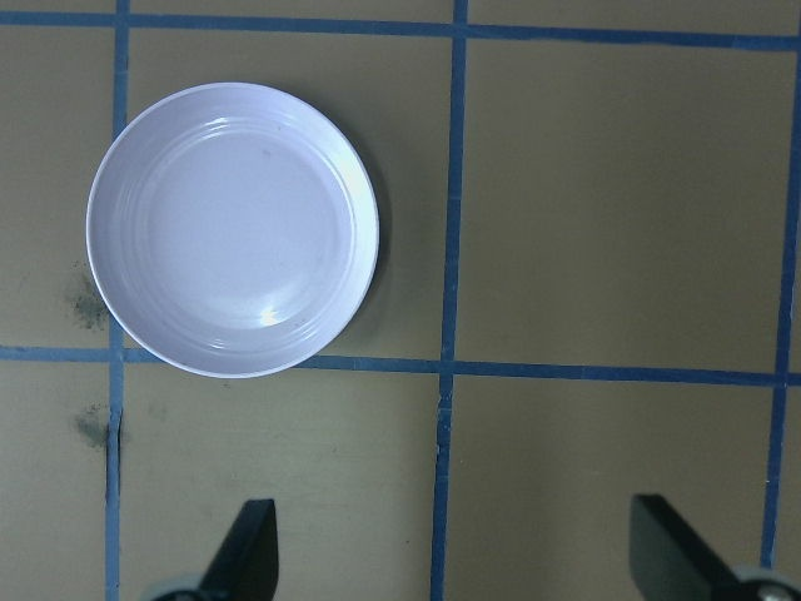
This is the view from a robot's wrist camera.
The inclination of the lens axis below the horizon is 87 degrees.
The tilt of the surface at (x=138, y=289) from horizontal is 34 degrees.
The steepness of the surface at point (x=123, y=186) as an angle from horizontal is 36 degrees.
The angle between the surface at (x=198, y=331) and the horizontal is 23 degrees.
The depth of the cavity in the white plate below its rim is 0.023 metres.
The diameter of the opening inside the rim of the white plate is 0.187 metres.
